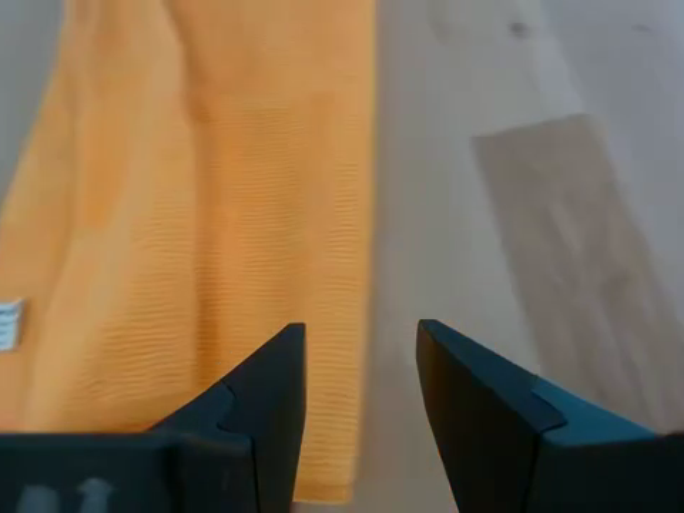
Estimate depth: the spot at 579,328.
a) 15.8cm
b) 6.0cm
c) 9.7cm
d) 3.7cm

a

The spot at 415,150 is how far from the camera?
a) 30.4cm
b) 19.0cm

b

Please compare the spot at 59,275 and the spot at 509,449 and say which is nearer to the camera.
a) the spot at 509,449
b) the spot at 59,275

a

